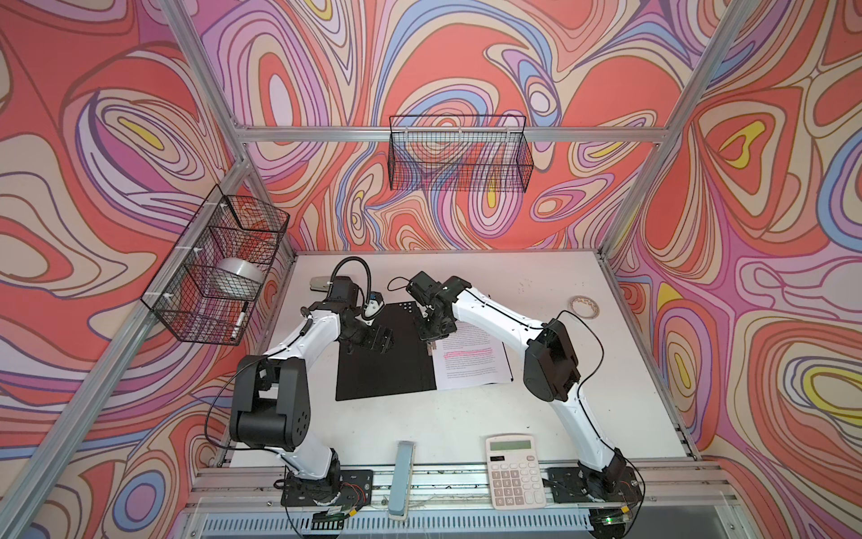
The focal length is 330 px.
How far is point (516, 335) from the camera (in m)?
0.584
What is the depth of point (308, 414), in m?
0.504
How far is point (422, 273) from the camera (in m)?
0.772
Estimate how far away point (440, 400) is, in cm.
88.1
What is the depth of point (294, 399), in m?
0.458
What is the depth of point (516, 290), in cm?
112.6
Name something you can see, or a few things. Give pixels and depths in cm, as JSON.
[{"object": "grey tape roll in basket", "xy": [254, 273], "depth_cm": 75.0}, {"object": "pink white calculator", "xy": [516, 481], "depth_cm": 73.7}]
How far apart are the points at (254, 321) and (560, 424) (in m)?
0.910
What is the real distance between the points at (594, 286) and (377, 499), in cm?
92.8
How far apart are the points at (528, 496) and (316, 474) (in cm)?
45.0
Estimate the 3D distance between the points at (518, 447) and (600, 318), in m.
0.511
